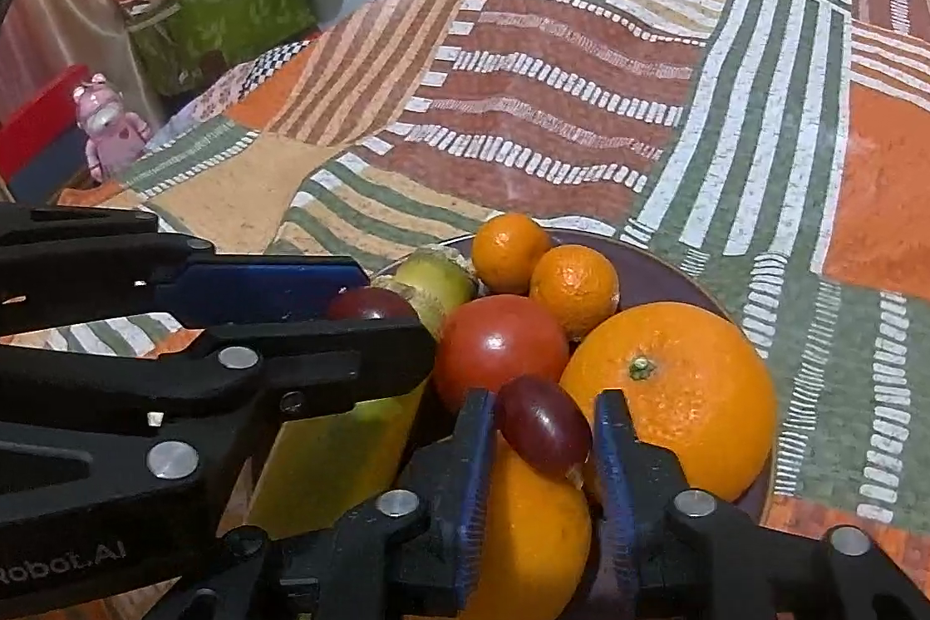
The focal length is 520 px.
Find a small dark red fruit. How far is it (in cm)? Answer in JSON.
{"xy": [538, 415], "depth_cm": 11.6}
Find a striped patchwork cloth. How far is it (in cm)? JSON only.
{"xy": [801, 127], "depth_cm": 27.9}
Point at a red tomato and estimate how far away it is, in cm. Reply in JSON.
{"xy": [501, 337], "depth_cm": 16.3}
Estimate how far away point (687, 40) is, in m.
0.337
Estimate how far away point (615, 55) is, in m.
0.339
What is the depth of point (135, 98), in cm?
117.4
